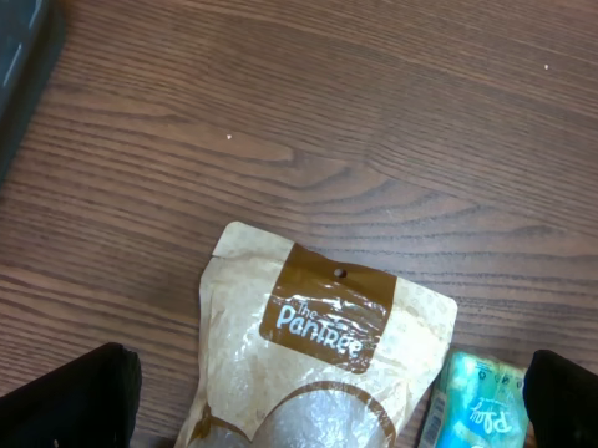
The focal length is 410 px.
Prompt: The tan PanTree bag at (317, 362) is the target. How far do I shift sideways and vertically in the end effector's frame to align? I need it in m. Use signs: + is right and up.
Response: -0.01, -0.10

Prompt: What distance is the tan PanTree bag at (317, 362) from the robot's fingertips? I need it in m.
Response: 0.14

